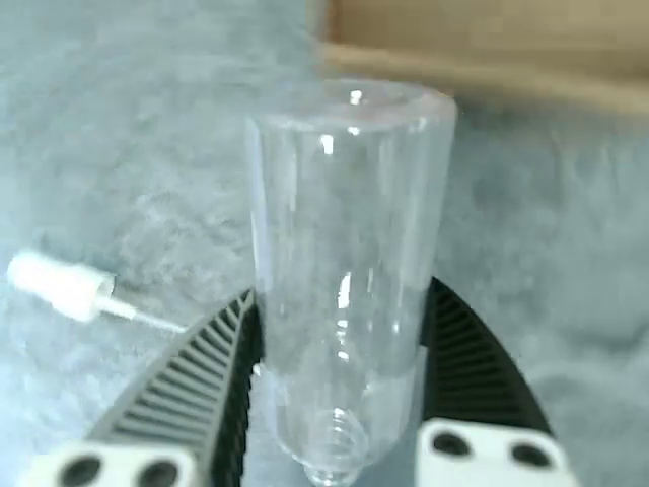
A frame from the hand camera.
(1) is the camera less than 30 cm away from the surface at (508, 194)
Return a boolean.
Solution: true
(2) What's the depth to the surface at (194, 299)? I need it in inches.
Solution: Roughly 8.8 in from the viewpoint.
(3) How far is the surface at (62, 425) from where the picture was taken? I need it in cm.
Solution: 23.7 cm, roughly.
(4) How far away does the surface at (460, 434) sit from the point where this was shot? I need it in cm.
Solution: The camera is 7.8 cm from the surface at (460, 434).
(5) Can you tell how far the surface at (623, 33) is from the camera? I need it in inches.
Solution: It's roughly 7.8 in from the lens.
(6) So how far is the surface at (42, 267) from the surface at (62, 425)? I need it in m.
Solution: approx 0.084 m
